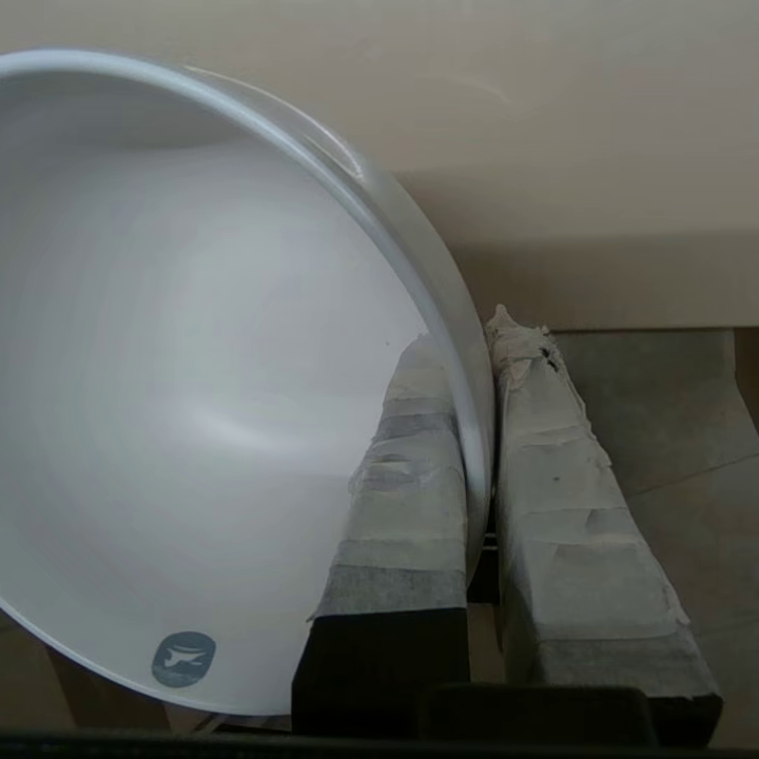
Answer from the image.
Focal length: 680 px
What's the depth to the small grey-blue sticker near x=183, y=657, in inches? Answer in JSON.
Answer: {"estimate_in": 6}
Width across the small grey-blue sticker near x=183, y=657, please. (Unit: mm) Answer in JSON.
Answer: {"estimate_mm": 13}
